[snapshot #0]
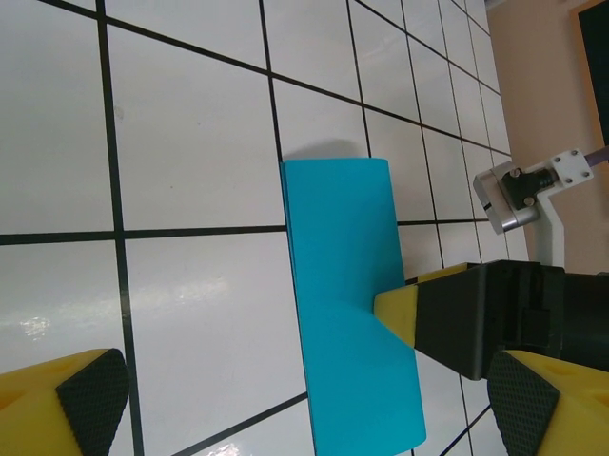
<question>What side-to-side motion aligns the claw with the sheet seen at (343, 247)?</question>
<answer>right by 24 mm</answer>
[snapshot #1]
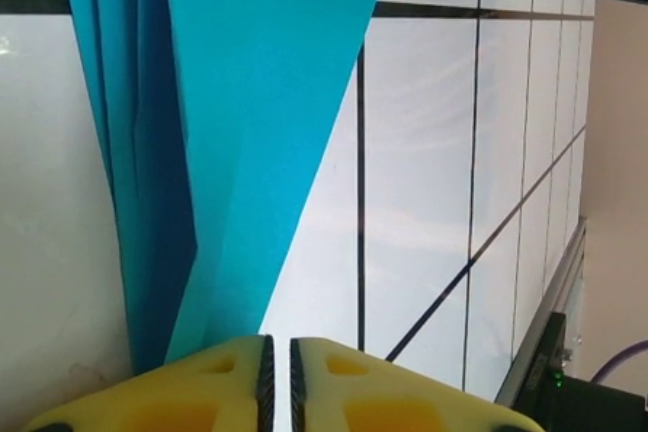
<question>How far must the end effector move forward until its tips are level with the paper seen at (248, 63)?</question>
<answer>about 26 mm</answer>
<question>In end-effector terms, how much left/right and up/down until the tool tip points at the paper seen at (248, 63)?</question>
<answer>left by 6 mm, then up by 42 mm</answer>
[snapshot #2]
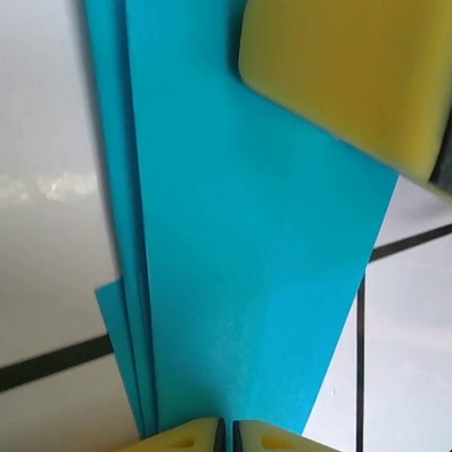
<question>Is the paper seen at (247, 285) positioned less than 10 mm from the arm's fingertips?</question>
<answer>nope</answer>
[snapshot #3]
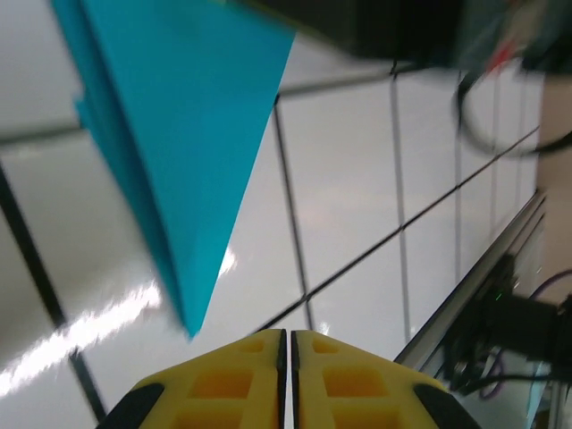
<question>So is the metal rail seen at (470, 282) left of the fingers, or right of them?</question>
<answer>right</answer>
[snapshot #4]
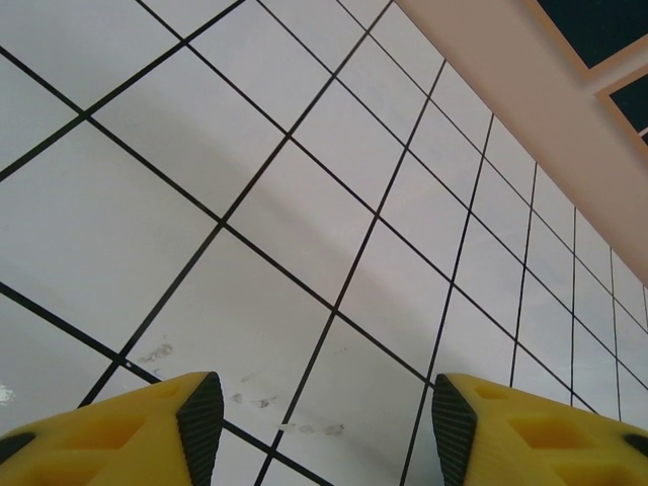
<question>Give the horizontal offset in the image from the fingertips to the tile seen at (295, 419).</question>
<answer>left by 18 mm</answer>
